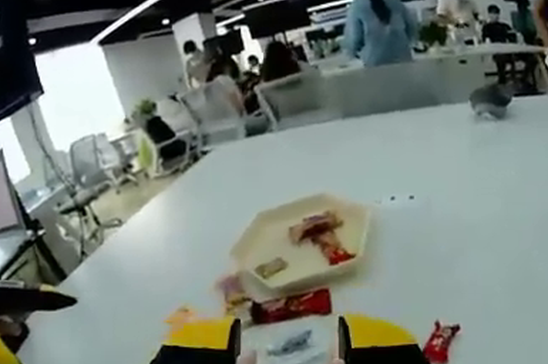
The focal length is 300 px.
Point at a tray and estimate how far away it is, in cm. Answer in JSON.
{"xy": [262, 243], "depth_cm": 47.7}
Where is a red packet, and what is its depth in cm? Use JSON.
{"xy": [312, 302], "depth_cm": 33.3}
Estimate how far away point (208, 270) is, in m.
0.458
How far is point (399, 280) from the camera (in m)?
0.334
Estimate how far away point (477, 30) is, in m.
2.995
